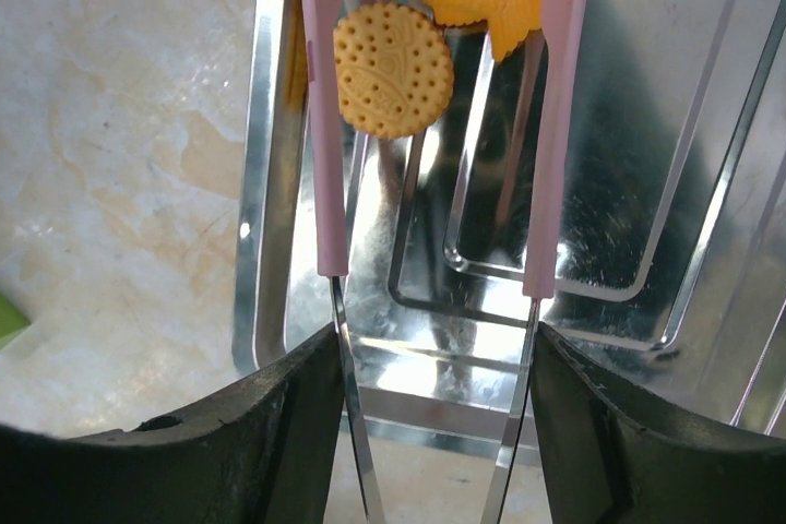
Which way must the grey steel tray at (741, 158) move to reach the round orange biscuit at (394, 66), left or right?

left

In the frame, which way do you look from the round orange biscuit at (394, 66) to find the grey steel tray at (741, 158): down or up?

down

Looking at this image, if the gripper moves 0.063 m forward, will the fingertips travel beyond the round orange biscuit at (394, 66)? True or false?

false

